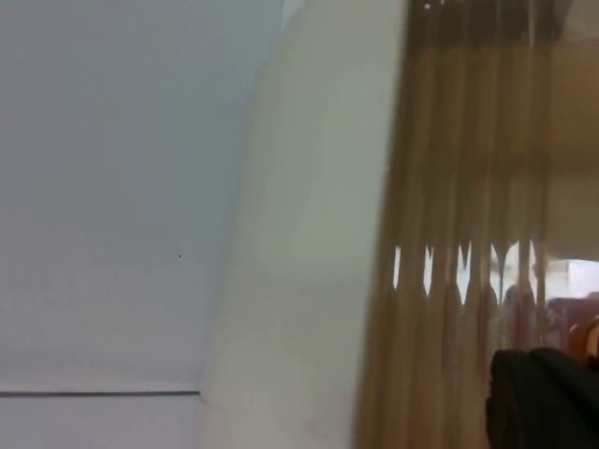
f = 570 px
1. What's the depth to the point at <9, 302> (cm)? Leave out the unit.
37.0
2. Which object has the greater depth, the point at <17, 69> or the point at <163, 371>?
point at <163, 371>
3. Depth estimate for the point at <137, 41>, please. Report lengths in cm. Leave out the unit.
45.1
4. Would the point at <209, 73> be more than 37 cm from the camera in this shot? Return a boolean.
True
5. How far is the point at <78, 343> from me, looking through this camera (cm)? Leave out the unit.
41.0
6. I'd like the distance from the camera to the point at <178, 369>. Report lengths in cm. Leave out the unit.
48.6
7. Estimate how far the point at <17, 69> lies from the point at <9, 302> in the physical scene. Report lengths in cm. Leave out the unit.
14.9
